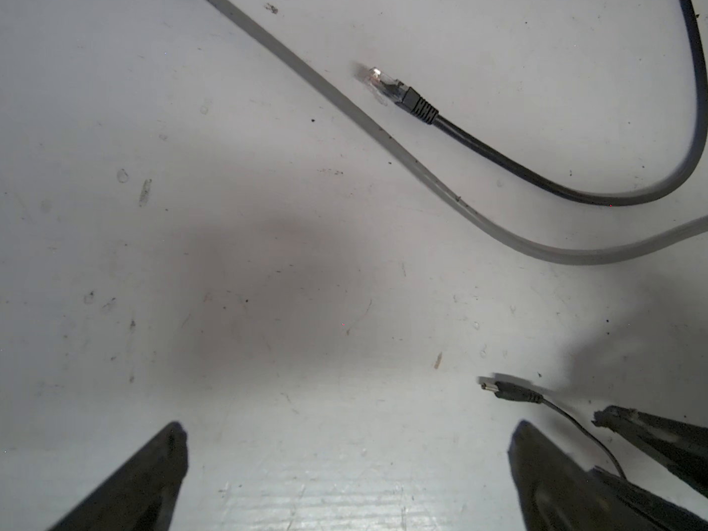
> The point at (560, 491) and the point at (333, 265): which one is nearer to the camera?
That would be the point at (560, 491).
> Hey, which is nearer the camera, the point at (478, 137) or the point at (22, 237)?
The point at (22, 237) is nearer.
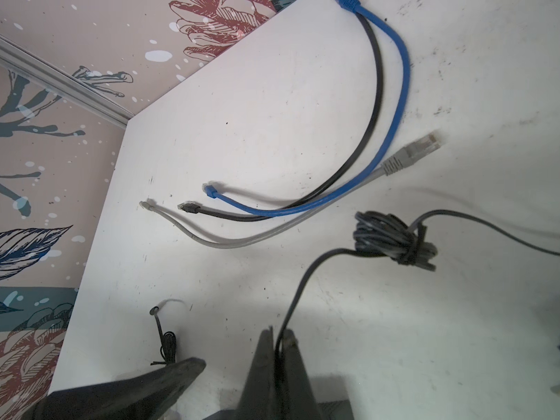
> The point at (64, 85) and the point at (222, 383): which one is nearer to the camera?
That would be the point at (222, 383).
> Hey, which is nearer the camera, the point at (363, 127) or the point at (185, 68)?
The point at (363, 127) is nearer.
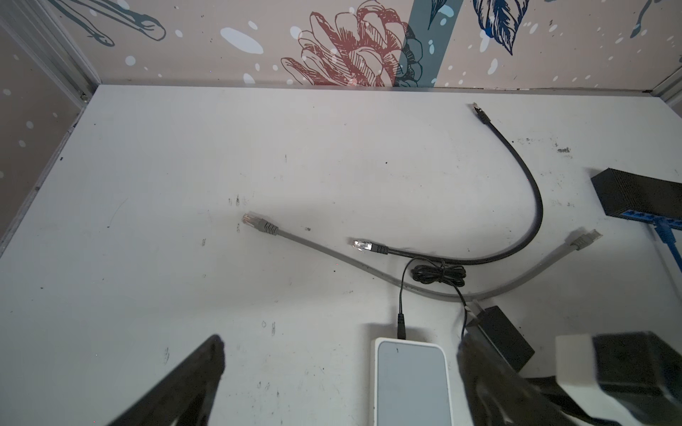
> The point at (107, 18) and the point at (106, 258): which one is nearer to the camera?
That would be the point at (106, 258).
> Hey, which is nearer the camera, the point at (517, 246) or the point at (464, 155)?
The point at (517, 246) is nearer.
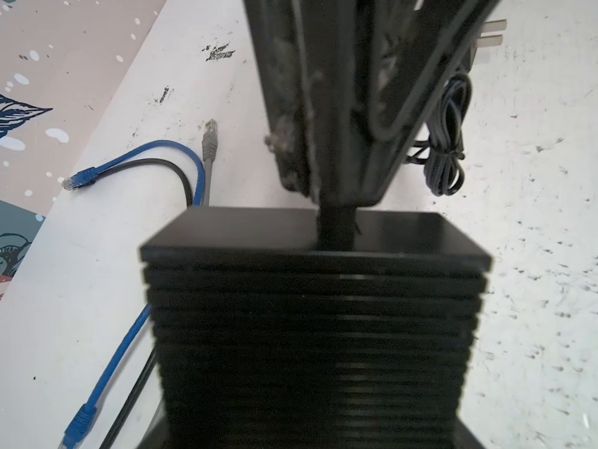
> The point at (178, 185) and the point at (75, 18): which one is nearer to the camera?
That would be the point at (178, 185).
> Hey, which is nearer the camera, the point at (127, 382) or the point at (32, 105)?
The point at (127, 382) is nearer.
